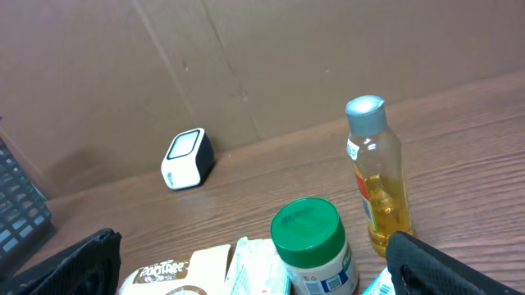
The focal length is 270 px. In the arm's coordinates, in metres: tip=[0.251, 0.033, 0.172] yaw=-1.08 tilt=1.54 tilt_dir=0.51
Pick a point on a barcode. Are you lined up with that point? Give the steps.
Barcode: pixel (330, 281)
Spot straight below the gripper: below the image
Gap right in the image: about 0.009 m
Gap up in the image: about 0.083 m
Image right, in the arm's axes = (cos(yaw), sin(yaw)) = (cos(-1.08), sin(-1.08)) = (0.471, -0.882)
Image up, in the arm's axes = (-sin(yaw), cos(yaw)) = (0.882, 0.471)
Move = gap right * image right + gap up * image up = 0.009 * (0.471, -0.882) + 0.083 * (0.882, 0.471) = (0.077, 0.031) m
Target = tip + move = (0.251, 0.033) + (0.077, 0.031) = (0.328, 0.064) m
Distance to move = sqrt(0.077^2 + 0.031^2) = 0.083 m
Lined up (within 0.02 m)? 0.083 >= 0.02, so no
